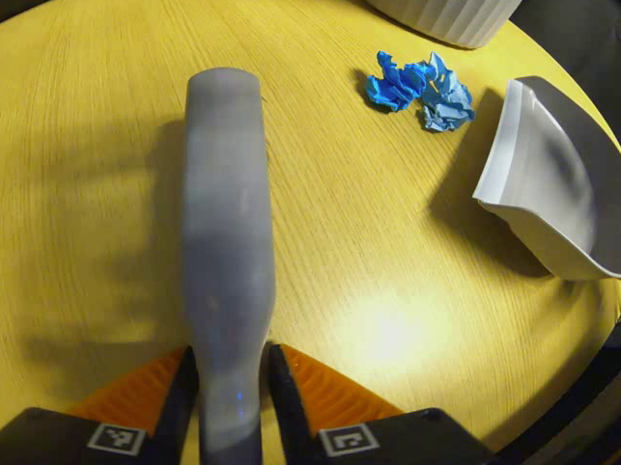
Q: distance camera the trash at pixel (420, 87)
1. 278 mm 2. 182 mm
A: 2
Q: closest to cam between pixel (129, 102) and the yellow wood-grain worktop at pixel (52, 203)?
1. pixel (129, 102) 2. the yellow wood-grain worktop at pixel (52, 203)
A: 2
Q: In this picture, how far from the camera is pixel (364, 256)?
1. 256 mm 2. 170 mm
A: 2
Q: What is the distance between pixel (425, 225) and the trash at pixel (420, 87), measured point to point?
1. 105 mm 2. 61 mm 3. 36 mm
A: 1
Q: Give the depth of pixel (154, 80) relative to the camera.
1. 169 mm 2. 104 mm
A: 1
Q: What's the distance to pixel (425, 225) from the camera position?
1. 322 mm 2. 107 mm 3. 559 mm 4. 185 mm
A: 4
Q: How do pixel (330, 191) and pixel (339, 362) compare, which is closer to the camera?
1. pixel (330, 191) 2. pixel (339, 362)
A: 2
